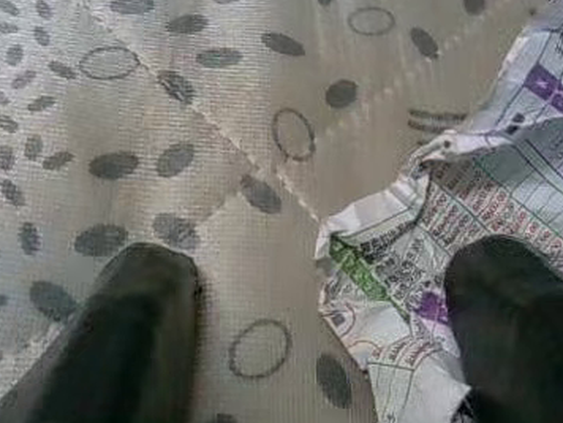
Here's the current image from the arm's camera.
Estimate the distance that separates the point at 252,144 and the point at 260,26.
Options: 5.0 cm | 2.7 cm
2.7 cm
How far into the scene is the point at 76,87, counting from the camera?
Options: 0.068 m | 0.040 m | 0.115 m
0.115 m
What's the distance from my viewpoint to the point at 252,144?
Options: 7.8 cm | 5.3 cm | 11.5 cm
11.5 cm
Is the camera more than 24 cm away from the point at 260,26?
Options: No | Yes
No
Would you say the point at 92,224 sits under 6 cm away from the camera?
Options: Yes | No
No
